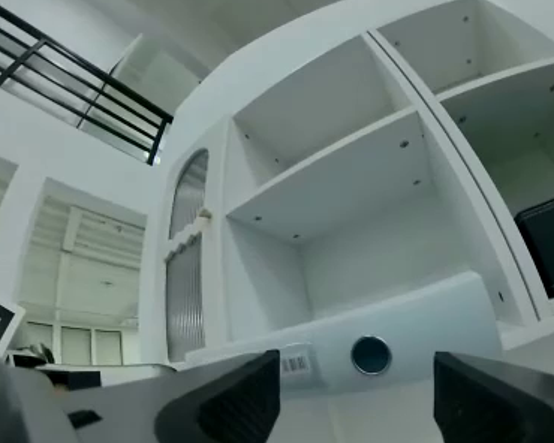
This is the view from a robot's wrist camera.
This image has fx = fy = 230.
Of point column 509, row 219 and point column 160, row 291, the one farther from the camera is point column 160, row 291.
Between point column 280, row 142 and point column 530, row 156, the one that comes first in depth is point column 530, row 156.
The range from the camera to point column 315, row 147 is 0.72 metres.
